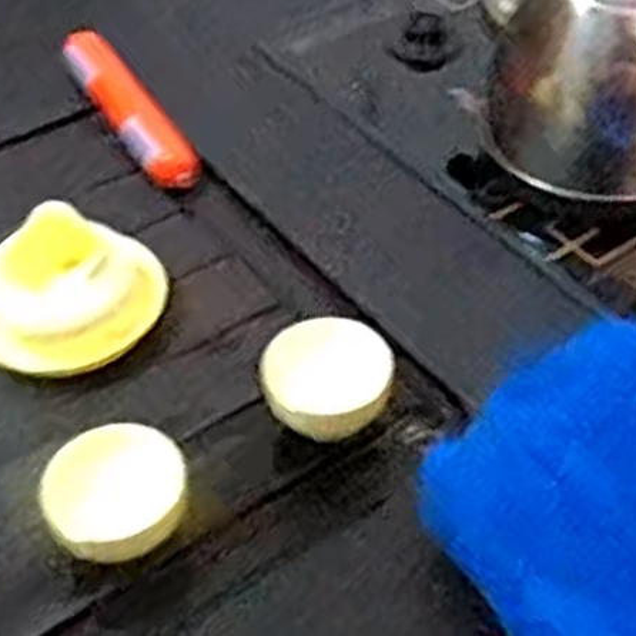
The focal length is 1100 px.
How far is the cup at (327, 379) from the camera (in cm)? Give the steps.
Edges: (258, 378), (394, 378)
True span ≈ 6.7 cm
Span in pixels = 394 - 258 = 136 px
Distance = focal length · true span / span in pixels = 1100 · 6.7 / 136 = 54.2 cm
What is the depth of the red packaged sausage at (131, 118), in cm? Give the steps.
Edges: (68, 34), (191, 187)
True span ≈ 13.0 cm
Span in pixels = √((191 - 68)² + (187 - 34)²) = 196 px
Distance = focal length · true span / span in pixels = 1100 · 13.0 / 196 = 73.0 cm
